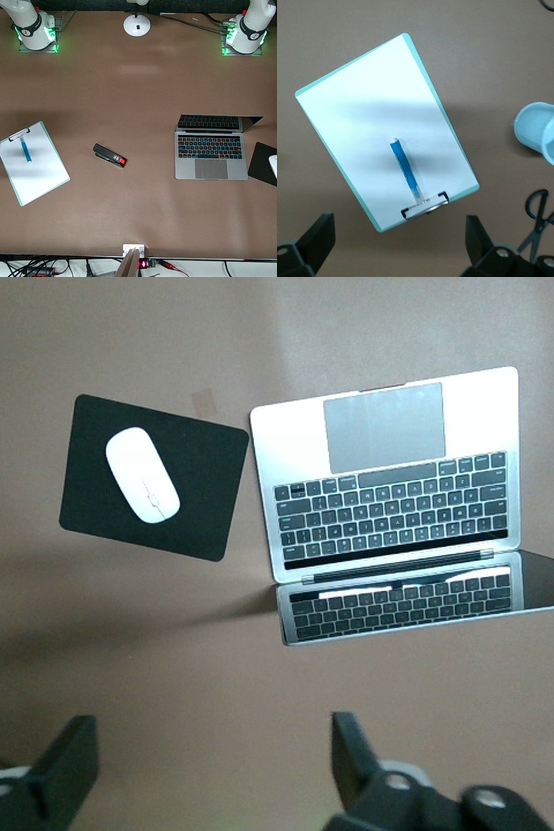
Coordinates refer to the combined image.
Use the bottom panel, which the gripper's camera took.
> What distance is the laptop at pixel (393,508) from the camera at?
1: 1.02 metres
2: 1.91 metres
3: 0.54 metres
3
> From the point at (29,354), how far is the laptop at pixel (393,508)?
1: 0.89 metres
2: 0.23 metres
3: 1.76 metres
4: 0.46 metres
4
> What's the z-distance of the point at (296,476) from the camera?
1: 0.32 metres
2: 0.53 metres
2
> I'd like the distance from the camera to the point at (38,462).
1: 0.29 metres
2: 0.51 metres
2
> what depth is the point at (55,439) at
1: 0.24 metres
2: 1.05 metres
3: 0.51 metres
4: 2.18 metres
3
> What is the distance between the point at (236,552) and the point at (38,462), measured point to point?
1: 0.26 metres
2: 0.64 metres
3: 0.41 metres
1
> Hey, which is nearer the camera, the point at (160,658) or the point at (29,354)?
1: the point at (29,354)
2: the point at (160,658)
1
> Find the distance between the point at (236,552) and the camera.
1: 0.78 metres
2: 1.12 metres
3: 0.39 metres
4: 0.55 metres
4
